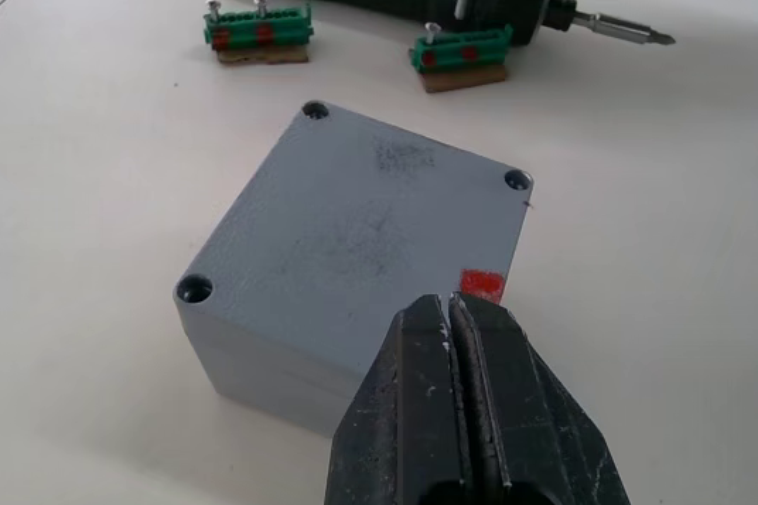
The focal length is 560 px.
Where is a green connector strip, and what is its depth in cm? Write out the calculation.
Pixel: (478, 48)
Opposite edges: (410, 57), (510, 44)
Apparent size = sqrt((510 - 410)**2 + (57 - 44)**2) = 101 px
Real size ~ 4.4 cm
Depth = focal length * real size / apparent size = 560 * 4.4 / 101 = 24.4 cm
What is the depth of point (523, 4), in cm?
24.0
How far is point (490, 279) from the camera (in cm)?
13.2
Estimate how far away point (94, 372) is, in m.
0.16
